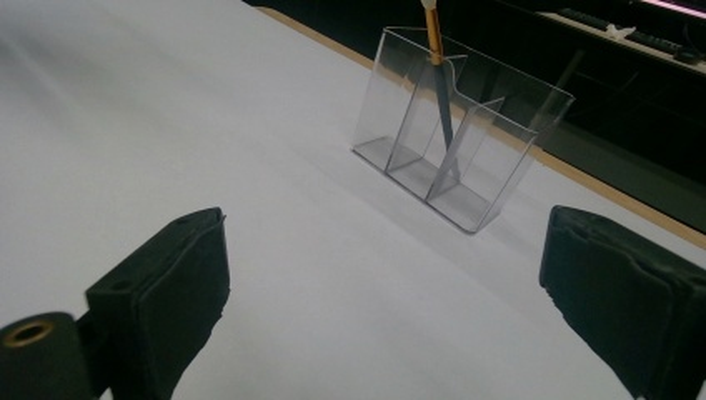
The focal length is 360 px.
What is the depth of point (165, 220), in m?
0.202
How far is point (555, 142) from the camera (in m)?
1.573
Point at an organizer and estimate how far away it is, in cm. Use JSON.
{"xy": [462, 174], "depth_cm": 24.7}
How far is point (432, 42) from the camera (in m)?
0.232
